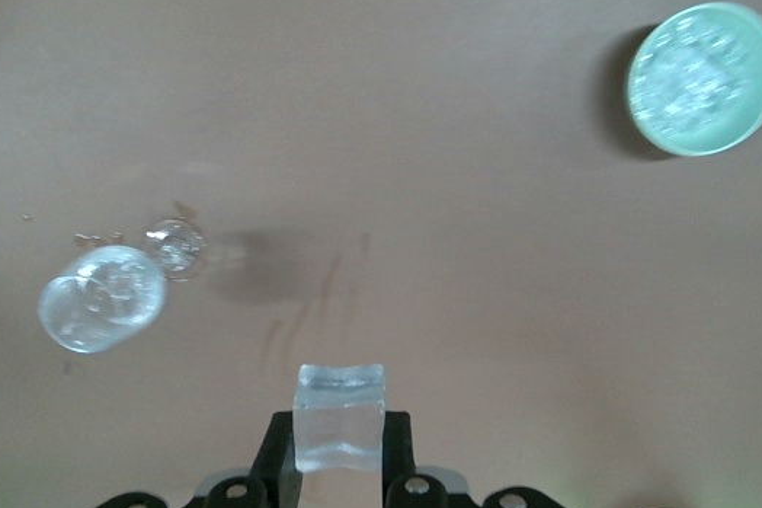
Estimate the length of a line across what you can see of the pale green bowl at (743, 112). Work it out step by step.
Real size: about 13.2 cm
Edge pixels: (674, 16), (737, 142)
Size in pixels = sqrt((737 - 674)^2 + (142 - 16)^2) = 141 px
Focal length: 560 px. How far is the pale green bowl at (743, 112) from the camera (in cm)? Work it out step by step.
Distance from the camera = focal length * real size / size in pixels = 560 * 13.2 / 141 = 52.4 cm
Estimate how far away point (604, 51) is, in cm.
55.5
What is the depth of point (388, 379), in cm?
64.3
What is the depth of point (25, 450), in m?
0.679
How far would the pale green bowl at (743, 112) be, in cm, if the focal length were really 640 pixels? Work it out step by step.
Distance from the camera = focal length * real size / size in pixels = 640 * 13.2 / 141 = 59.9 cm
